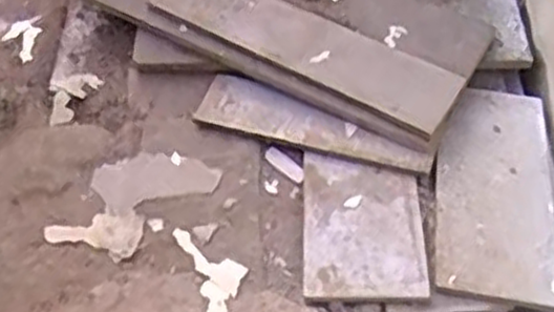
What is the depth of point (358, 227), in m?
0.585
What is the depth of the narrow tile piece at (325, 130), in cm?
65.0
